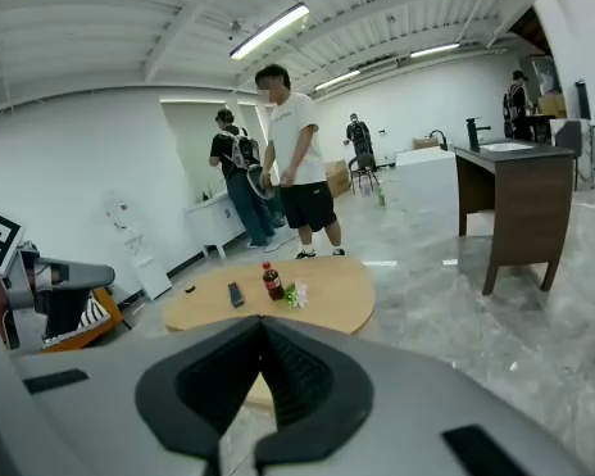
Which one is farther, camera-wise: point (x=400, y=336) or point (x=186, y=259)?
point (x=186, y=259)
How much further away from here is point (x=380, y=180) than point (x=214, y=105)? Don't use digits.
one hundred seventeen centimetres
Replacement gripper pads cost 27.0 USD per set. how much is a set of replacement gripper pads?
27.0 USD
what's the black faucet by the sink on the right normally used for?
It's used to run water into the sink for washing or rinsing.
How far back from the lens is the table near (x=327, y=294)? Don't use digits.
seventy-one centimetres
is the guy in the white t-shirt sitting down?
No, he's standing
Does the camera see point (x=321, y=184) at a greater distance than point (x=376, y=139)? Return a boolean.
false
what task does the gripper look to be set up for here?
Probably picking up or tidying tabletop items
